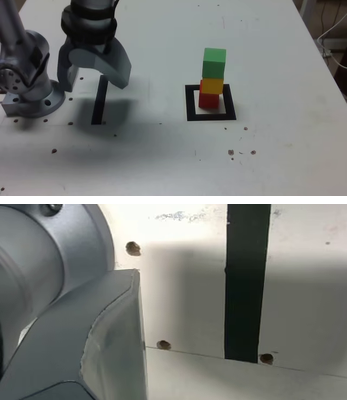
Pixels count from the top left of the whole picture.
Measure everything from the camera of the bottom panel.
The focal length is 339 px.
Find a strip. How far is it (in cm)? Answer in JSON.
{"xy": [250, 226], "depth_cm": 16.5}
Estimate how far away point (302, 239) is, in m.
0.160
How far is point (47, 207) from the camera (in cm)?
17.7
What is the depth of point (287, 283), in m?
0.174
